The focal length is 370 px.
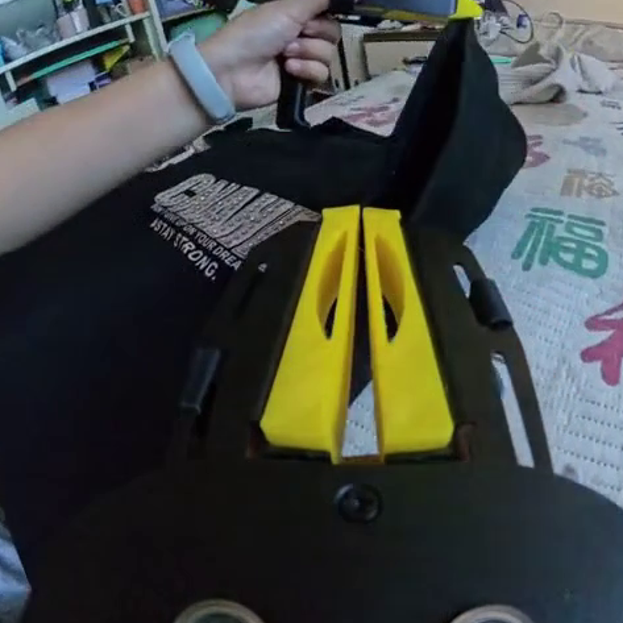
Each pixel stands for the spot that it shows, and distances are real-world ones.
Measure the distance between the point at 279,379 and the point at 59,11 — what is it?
2.630 meters

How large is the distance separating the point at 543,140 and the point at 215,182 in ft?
1.754

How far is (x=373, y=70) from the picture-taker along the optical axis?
159.1cm

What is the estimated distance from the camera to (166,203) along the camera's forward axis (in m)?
0.557

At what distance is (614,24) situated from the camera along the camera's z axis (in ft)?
3.040

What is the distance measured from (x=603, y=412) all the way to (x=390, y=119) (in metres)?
0.603

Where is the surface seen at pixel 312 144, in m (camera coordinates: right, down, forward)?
(-0.003, -0.281, 0.586)

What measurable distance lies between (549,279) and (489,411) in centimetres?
27.7

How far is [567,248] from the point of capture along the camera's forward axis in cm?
29.2

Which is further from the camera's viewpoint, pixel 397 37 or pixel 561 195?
pixel 397 37

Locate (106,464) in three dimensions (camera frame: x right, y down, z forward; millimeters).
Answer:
(-165, 129, 272)

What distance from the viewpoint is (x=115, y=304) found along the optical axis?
39.9cm

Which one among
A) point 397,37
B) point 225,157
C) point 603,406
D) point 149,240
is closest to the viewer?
point 603,406

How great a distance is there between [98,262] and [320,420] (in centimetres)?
50.1

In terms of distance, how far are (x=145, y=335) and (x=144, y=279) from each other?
9.4 centimetres

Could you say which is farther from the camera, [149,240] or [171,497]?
[149,240]

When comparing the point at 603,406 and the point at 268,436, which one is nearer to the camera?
the point at 268,436

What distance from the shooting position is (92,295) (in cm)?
41.9

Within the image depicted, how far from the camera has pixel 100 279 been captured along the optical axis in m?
0.438

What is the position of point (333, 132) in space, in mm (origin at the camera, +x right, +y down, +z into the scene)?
(34, -313, 602)

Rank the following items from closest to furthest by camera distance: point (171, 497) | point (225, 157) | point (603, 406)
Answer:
1. point (171, 497)
2. point (603, 406)
3. point (225, 157)

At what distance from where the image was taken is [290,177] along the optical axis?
20.36 inches

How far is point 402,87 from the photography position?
801 millimetres
